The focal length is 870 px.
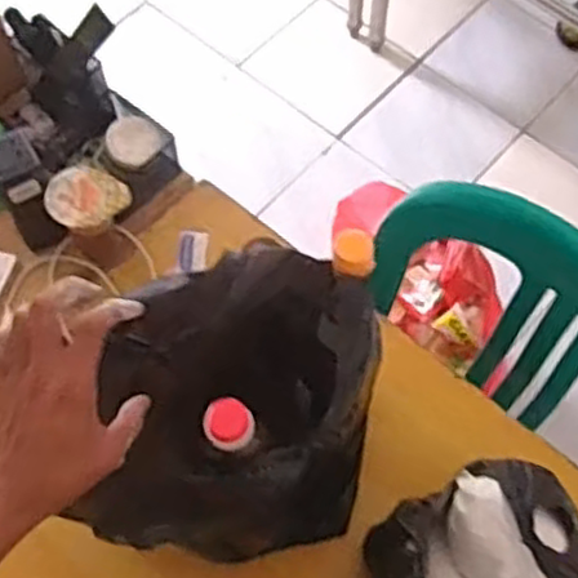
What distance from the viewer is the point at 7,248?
1.01 metres

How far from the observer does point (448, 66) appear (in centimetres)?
212.7

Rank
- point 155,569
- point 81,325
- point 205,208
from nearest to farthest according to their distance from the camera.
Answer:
1. point 81,325
2. point 155,569
3. point 205,208

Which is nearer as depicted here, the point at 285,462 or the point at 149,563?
the point at 285,462

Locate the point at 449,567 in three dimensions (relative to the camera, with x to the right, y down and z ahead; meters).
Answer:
(0.136, 0.235, 0.712)

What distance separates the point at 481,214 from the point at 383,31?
1.26 meters

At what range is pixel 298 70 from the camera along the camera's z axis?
2.12 meters

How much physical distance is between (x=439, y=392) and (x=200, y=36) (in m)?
1.44

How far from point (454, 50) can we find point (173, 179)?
130.4 centimetres

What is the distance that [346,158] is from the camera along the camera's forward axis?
6.568ft

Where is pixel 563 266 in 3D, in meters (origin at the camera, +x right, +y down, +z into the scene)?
(0.284, -0.023, 0.899)

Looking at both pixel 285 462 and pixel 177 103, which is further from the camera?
pixel 177 103

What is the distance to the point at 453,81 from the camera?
2111 millimetres

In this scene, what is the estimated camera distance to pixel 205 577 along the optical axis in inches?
32.05

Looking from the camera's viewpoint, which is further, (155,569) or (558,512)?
(155,569)

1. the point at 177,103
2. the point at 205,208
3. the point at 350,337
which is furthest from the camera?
the point at 177,103

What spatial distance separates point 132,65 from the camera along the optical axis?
2.04 m

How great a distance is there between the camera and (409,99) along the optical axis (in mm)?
2094

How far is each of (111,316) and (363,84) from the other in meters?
1.63

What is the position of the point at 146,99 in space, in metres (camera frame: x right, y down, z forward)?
(-0.307, -0.405, 1.983)

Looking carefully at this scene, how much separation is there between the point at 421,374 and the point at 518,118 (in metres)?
1.29

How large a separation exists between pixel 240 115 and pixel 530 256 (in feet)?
3.98

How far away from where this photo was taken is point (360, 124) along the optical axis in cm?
205.4
